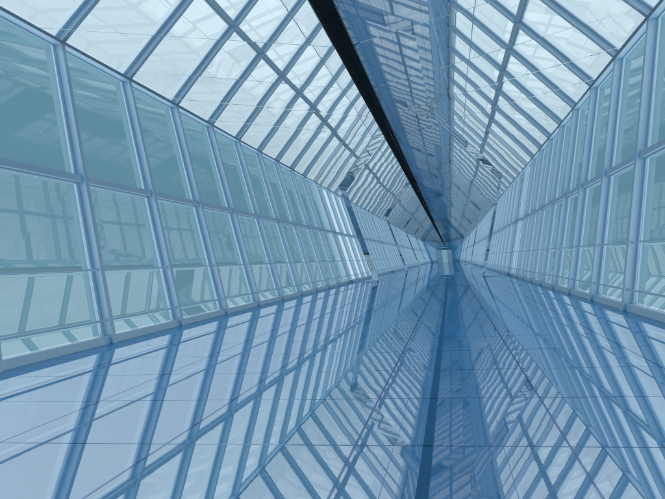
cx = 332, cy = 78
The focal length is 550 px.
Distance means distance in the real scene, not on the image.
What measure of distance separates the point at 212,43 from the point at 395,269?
38.3 metres

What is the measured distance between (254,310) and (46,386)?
7444 mm

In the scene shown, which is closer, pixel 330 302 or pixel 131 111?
pixel 131 111

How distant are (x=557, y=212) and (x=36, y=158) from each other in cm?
3889

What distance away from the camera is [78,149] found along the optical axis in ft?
27.1

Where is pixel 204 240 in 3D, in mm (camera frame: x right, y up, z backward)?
(-2694, -3401, -11548)

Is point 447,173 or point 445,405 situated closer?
point 445,405

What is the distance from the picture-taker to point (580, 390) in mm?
3564

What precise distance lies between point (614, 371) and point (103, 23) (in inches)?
276

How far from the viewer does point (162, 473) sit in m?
2.47

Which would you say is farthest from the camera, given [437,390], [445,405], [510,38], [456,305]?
[456,305]

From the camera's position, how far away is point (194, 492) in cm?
225

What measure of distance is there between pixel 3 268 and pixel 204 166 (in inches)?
765

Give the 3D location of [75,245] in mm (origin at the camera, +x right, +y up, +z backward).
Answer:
(-18222, -11856, -39007)

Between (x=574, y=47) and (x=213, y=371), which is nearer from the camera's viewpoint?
(x=213, y=371)

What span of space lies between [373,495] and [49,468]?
5.24ft

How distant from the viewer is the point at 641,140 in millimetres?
8582

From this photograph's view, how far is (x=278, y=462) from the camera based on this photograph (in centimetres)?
254

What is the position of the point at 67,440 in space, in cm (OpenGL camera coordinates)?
(-146, -201, -304)

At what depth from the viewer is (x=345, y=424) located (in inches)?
121

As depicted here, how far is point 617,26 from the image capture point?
922 centimetres

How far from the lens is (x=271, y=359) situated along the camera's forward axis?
5.35 meters

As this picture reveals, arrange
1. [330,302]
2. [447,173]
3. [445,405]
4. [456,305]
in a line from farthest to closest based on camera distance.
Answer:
[447,173]
[330,302]
[456,305]
[445,405]
